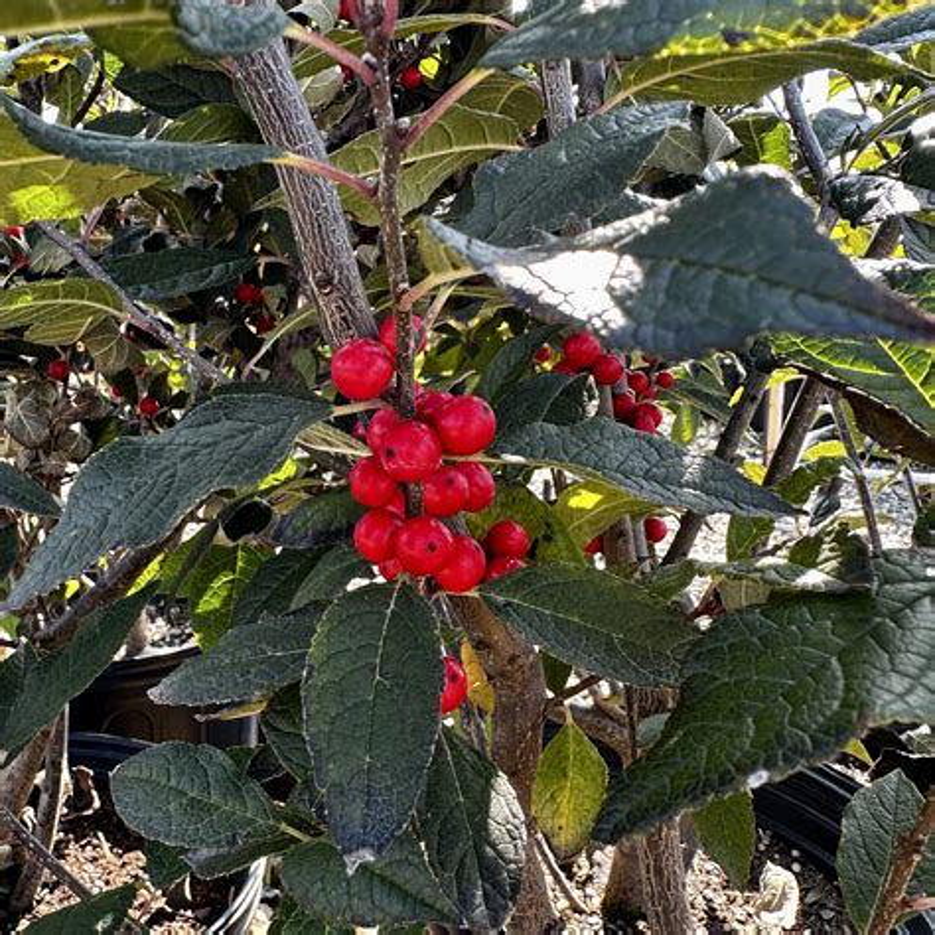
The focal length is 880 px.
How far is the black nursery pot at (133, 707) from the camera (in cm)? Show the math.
Edge pixels: (69, 706), (257, 724)
Physical size ≈ 10.1 cm
Size in the image = √((257 − 69)² + (724 − 706)²) = 189 px
Depth = focal length × physical size / size in the image = 880 × 10.1 / 189 = 47.0 cm
